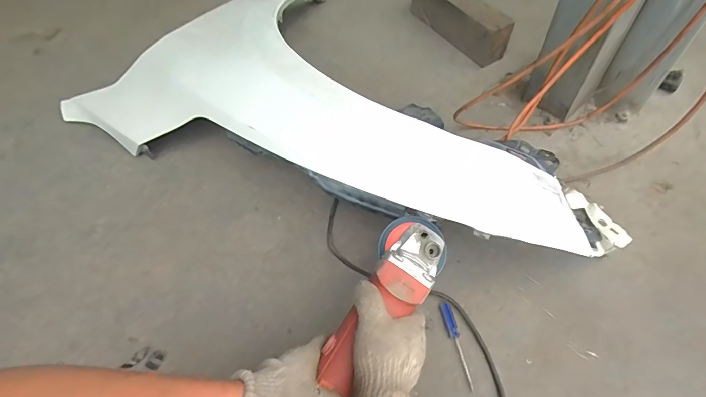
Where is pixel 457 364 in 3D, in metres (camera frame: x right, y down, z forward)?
(0.148, 0.235, 0.528)

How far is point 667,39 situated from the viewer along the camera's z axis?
60.9 cm

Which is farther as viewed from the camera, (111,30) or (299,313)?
(111,30)

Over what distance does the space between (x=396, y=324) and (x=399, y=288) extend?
38 millimetres

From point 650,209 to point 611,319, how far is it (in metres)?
0.23

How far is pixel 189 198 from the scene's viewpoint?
742 mm

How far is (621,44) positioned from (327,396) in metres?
0.75

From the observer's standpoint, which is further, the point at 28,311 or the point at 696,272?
the point at 28,311

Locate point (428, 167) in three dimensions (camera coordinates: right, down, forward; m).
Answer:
(0.116, -0.047, 0.567)

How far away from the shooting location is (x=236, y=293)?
0.62 meters

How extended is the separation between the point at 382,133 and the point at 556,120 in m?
0.39

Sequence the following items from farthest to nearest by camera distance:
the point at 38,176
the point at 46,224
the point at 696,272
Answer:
the point at 38,176 → the point at 46,224 → the point at 696,272

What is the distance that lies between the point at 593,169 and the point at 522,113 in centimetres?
17.8

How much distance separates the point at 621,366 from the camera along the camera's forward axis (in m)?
0.51

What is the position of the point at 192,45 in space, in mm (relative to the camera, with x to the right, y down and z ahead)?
(-330, -316, 777)

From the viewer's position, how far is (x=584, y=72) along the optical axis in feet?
2.14

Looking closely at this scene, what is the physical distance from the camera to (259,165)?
76.2 cm

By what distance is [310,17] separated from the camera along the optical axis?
3.480 ft

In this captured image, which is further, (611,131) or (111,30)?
(111,30)

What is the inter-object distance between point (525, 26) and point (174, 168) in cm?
91.2

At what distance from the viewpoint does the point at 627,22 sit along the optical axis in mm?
603

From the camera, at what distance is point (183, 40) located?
80.1 cm

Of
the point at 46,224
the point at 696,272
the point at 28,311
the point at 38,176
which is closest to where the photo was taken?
the point at 696,272
